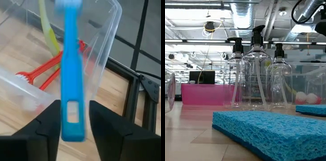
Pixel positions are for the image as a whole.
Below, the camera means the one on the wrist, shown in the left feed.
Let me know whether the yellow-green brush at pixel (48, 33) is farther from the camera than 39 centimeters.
no
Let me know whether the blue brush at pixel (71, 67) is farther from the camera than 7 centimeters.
yes
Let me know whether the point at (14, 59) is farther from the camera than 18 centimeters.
yes
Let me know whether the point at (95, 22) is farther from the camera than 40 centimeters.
no
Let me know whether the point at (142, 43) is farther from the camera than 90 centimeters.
yes
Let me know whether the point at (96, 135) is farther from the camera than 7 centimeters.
yes
